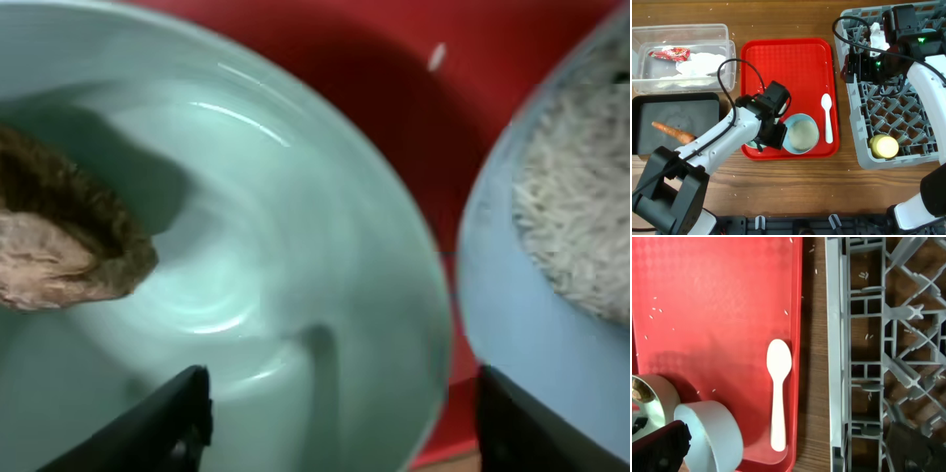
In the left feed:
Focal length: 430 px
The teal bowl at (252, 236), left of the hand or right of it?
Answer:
Going by the photo, left.
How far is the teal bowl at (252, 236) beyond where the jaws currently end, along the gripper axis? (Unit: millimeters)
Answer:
Something like 35 millimeters.
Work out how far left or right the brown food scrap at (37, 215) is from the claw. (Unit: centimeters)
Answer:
It comes to 5.9 centimeters left.
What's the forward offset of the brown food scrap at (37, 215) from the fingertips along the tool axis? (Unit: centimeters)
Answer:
Approx. 0.5 centimeters.
